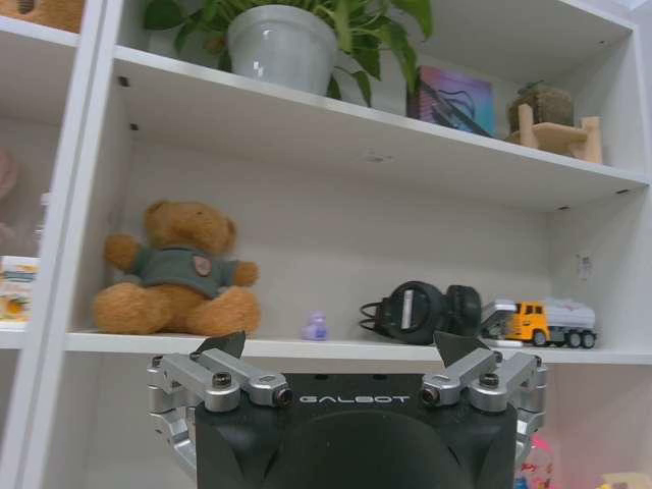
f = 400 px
Give me the range from the camera to the surface at <575, 207>. Answer in inches. No need to be exact.
=> ~37 inches
How far from the camera would you say the surface at <380, 174> is (inches)? No need to be exact.
=> ~32 inches
Does the surface at <314, 130> lie beyond 40 inches of the camera? Return a boolean.
=> false
From this vantage point, how far off is the surface at <270, 112> (inches)? No need to be exact.
=> ~23 inches
From the camera's point of view, which is nearer: the surface at <68, 212> or the surface at <428, 358>?
=> the surface at <68, 212>
